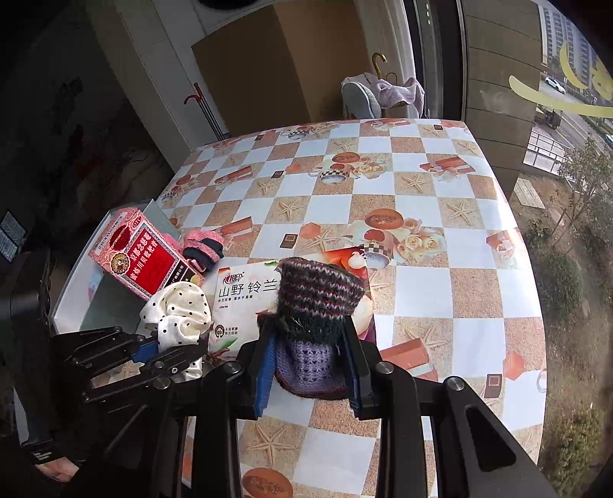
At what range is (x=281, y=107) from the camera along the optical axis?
996 mm

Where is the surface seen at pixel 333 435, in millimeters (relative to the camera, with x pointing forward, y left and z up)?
(180, -24, -165)

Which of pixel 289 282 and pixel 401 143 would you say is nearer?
pixel 289 282

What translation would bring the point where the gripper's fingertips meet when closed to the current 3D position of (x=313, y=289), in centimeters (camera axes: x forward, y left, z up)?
(-2.7, -0.1, 2.5)

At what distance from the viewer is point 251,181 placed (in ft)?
1.456

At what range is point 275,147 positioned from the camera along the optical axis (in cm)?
50.3

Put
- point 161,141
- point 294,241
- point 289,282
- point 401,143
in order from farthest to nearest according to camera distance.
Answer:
point 161,141 → point 401,143 → point 294,241 → point 289,282

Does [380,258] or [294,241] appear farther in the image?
[294,241]

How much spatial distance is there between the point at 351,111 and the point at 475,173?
63.4 cm

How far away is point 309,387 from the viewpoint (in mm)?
95

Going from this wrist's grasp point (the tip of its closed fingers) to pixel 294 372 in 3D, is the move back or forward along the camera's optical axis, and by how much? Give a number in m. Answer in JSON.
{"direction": "back", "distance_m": 0.031}

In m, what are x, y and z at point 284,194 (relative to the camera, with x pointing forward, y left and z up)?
(0.393, 0.041, 0.116)

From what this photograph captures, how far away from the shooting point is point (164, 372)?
5.14 inches

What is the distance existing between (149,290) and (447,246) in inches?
14.68

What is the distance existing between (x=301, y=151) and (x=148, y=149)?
1.490 meters

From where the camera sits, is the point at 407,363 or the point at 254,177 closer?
the point at 407,363

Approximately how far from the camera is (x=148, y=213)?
0.323 m

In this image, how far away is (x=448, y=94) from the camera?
55.7 cm

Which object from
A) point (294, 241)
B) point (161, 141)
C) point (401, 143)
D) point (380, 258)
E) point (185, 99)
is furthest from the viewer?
point (161, 141)

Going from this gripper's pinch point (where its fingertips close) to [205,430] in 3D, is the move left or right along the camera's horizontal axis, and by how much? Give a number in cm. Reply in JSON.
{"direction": "left", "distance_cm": 2.9}

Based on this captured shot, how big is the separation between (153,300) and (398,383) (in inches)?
7.25

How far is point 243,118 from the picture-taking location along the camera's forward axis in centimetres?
114.0

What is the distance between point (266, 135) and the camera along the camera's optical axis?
547 millimetres

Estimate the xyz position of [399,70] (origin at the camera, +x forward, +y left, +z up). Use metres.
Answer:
(0.743, -0.407, 0.862)

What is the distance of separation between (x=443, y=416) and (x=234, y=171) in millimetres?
549

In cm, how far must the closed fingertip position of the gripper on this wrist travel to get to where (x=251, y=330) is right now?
8.4

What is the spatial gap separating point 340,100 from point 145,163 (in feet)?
4.332
